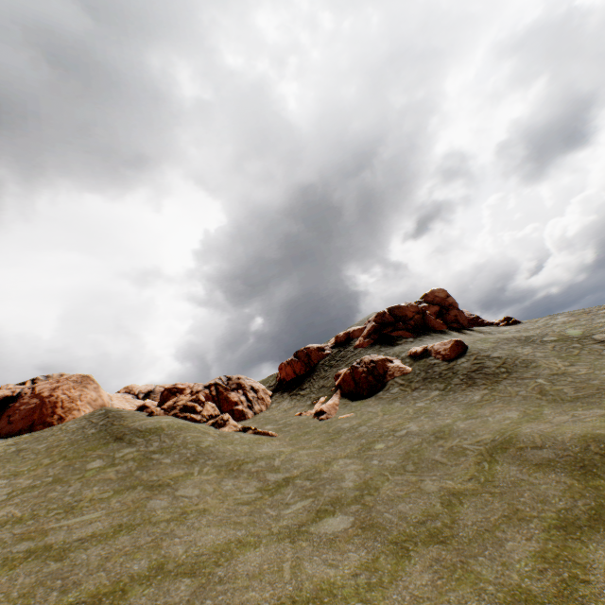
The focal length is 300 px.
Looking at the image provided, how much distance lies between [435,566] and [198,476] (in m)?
11.0

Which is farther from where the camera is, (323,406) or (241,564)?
(323,406)

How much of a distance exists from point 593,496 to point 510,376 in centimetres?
1300

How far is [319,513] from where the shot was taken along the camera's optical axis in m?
11.2

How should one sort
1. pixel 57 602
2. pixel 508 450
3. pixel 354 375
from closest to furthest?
pixel 57 602 < pixel 508 450 < pixel 354 375

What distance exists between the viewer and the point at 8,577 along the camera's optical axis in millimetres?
8641

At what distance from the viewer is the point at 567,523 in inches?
334

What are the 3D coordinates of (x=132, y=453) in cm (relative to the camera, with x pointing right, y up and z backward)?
(-973, -864, -1734)

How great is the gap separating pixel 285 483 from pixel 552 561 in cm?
972

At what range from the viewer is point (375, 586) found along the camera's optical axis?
7613 mm

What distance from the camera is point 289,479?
14.2 metres

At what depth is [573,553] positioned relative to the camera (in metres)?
7.52

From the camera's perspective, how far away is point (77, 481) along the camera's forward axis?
48.1ft

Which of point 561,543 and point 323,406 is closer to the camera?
point 561,543

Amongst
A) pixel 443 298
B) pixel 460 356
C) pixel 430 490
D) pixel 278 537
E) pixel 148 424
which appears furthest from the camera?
pixel 443 298

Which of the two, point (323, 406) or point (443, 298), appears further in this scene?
point (443, 298)

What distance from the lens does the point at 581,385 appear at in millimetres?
16984

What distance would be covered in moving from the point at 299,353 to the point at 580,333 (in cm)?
2970

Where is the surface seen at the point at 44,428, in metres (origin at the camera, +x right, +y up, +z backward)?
(-21.86, -10.71, -25.67)

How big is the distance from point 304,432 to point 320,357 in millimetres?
19064

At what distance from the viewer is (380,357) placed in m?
29.9

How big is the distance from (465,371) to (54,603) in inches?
963

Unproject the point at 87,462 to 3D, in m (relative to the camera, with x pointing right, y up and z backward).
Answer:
(-11.87, -8.85, -16.70)
